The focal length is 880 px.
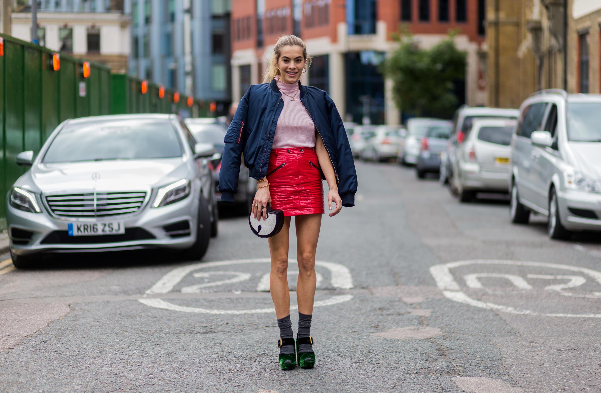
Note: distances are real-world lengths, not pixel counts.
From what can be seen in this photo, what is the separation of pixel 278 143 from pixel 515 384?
5.93 ft

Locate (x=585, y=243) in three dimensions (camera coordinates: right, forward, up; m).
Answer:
(3.51, 10.82, -0.57)

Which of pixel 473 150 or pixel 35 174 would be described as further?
pixel 473 150

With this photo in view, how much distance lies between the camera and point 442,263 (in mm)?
9094

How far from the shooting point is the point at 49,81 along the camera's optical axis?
44.4 feet

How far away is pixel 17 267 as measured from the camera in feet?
28.7

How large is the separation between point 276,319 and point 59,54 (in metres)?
9.20

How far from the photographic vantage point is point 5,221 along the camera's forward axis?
37.2 ft

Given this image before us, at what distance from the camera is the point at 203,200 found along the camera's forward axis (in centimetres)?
928

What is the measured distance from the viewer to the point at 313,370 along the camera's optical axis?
4875 mm

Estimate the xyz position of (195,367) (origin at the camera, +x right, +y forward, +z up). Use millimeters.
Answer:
(-592, 4930, -959)

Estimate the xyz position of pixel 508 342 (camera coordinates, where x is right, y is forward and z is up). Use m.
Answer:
(1.31, 5.55, -0.92)

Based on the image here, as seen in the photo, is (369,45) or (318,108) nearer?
(318,108)

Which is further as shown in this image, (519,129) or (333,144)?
(519,129)

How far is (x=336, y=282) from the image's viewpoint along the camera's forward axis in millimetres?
7836

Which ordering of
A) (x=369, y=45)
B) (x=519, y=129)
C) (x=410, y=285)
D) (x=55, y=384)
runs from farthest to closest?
(x=369, y=45)
(x=519, y=129)
(x=410, y=285)
(x=55, y=384)

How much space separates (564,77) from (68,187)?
1666 centimetres

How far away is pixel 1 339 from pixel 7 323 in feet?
1.73

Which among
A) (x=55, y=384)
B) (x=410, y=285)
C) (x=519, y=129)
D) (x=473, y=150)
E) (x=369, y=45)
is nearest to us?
(x=55, y=384)

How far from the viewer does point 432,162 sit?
25109 millimetres

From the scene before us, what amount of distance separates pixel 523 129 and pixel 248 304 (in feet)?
25.9

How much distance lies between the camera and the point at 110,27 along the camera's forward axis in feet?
67.8

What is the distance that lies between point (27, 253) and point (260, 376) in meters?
4.52
